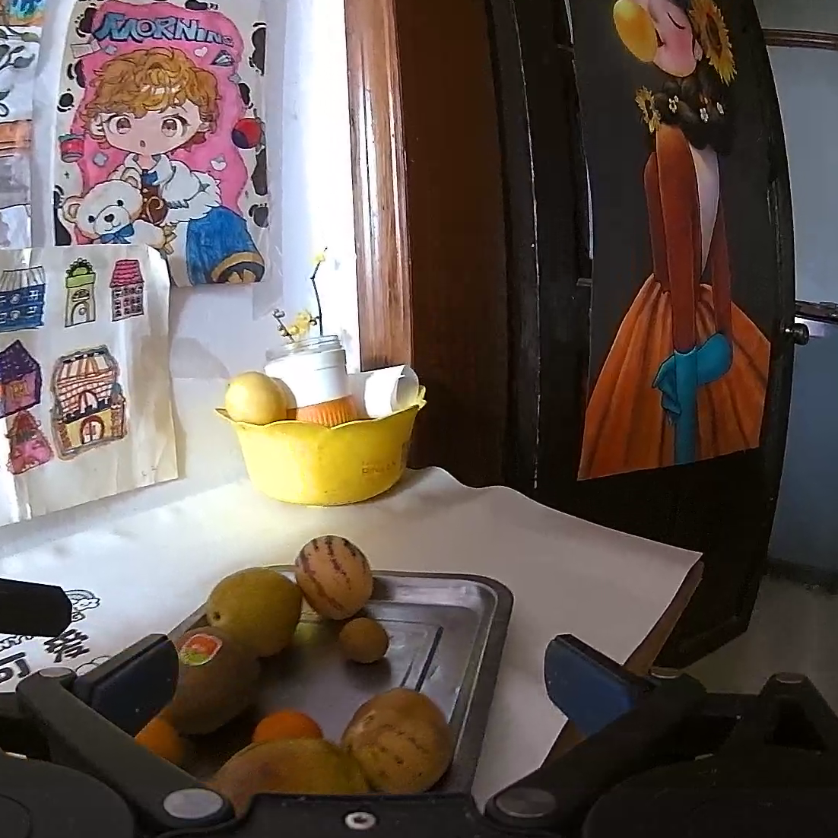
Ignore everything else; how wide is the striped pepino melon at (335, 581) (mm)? My estimate is 47 millimeters.
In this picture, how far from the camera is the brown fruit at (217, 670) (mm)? 268 millimeters, roughly.
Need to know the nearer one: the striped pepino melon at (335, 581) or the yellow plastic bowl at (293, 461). Pretty sure it's the striped pepino melon.
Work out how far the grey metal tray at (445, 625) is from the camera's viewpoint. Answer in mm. Somewhere near 359 millimeters.
